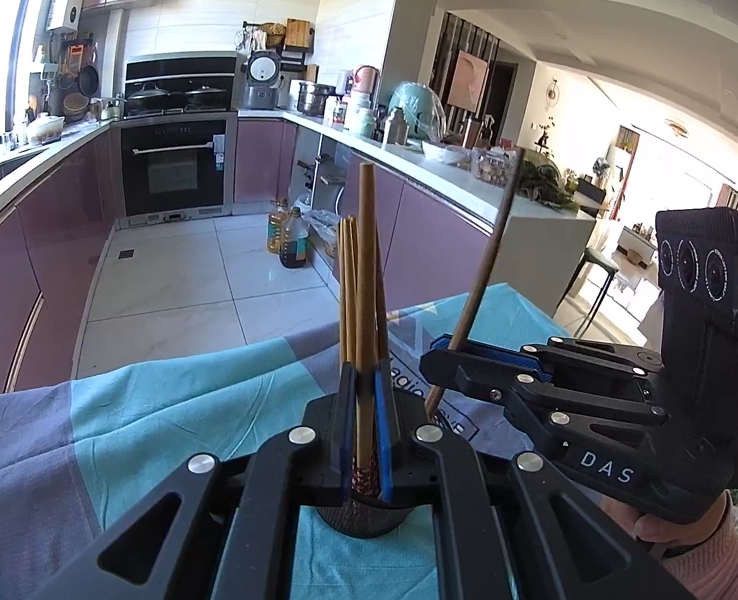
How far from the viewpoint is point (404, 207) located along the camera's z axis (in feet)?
3.332

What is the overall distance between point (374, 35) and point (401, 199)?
1167mm

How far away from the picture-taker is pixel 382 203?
1.122 meters

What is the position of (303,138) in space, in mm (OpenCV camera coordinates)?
(-381, -942, 1720)

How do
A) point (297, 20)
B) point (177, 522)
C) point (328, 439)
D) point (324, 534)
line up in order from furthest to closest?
1. point (297, 20)
2. point (324, 534)
3. point (328, 439)
4. point (177, 522)

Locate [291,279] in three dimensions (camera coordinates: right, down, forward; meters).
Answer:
(-0.406, -0.107, 1.691)

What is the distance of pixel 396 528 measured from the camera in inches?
8.59

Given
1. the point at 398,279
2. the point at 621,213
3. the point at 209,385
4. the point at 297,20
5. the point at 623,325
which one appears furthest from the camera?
the point at 621,213

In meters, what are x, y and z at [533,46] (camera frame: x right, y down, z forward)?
(2.053, -3.060, 2.700)

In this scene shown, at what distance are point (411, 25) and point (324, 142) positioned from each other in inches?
32.90

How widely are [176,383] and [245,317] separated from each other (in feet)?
3.830

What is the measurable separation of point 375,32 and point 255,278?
1.516 meters

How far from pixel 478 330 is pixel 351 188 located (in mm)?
1018

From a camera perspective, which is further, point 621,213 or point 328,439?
point 621,213

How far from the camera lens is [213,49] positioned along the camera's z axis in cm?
166.7

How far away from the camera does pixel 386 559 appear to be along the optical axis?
196 mm

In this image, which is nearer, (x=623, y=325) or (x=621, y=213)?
(x=623, y=325)

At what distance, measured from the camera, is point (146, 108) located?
1.473 meters

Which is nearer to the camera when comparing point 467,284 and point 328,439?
point 328,439

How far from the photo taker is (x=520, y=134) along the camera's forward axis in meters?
3.581

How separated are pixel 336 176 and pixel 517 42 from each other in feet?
10.867

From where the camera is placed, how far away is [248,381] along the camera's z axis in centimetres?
30.4

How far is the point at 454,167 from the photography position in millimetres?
1037
